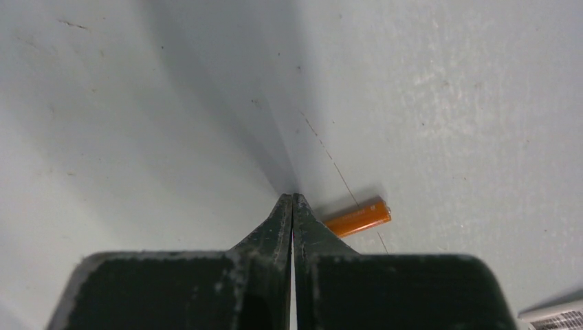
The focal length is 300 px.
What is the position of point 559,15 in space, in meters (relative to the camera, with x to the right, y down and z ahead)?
(0.092, -0.052, 0.102)

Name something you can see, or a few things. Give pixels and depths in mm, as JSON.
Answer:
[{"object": "orange battery", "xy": [357, 217], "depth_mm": 149}]

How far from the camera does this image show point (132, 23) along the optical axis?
120 millimetres

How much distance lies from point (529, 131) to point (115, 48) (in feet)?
0.58

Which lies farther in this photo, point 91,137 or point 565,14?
point 91,137

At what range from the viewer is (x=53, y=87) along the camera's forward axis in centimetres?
13.7

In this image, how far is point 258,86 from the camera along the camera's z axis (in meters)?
0.13

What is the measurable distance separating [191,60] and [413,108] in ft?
0.31

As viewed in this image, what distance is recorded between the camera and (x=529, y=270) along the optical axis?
155 mm

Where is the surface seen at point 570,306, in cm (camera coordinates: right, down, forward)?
(15.2, 7.7, 16.2)

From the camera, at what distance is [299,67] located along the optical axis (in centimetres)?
12.0

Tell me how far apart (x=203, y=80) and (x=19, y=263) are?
19.9cm

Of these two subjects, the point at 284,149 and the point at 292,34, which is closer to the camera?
the point at 292,34

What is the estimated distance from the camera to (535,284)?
0.16 m

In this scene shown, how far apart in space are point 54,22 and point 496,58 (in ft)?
0.59

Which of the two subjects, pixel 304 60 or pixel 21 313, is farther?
pixel 21 313

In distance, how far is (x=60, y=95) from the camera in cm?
13.9

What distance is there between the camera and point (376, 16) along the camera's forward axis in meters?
0.11
